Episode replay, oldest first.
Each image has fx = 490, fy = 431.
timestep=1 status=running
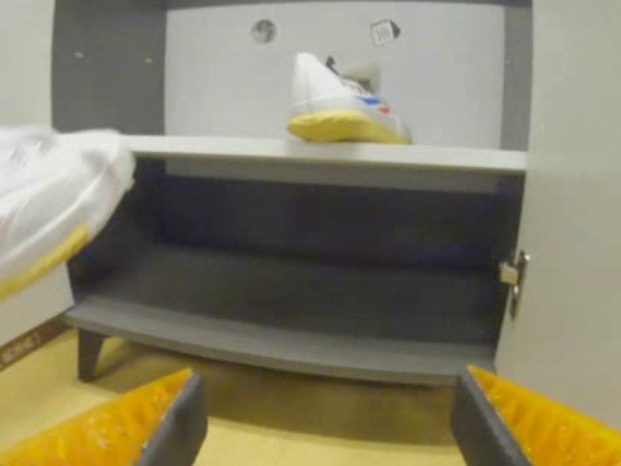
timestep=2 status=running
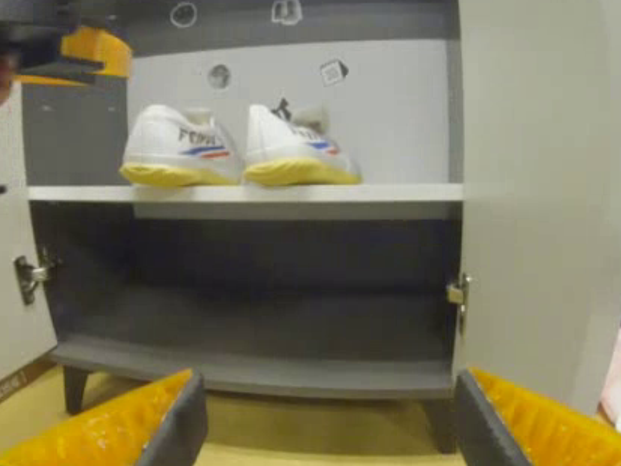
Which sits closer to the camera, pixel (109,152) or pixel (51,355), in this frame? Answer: Pixel (51,355) is closer to the camera.
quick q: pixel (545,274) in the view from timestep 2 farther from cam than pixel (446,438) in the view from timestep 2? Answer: no
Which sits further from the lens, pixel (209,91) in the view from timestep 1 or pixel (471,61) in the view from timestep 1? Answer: Pixel (209,91) in the view from timestep 1 is further away.
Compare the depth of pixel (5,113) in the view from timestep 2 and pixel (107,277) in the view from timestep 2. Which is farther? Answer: Looks like pixel (107,277) in the view from timestep 2.
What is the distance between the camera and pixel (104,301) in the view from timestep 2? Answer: Roughly 62 cm from the viewpoint.
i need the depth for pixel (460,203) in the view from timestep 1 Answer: 60 cm or so.
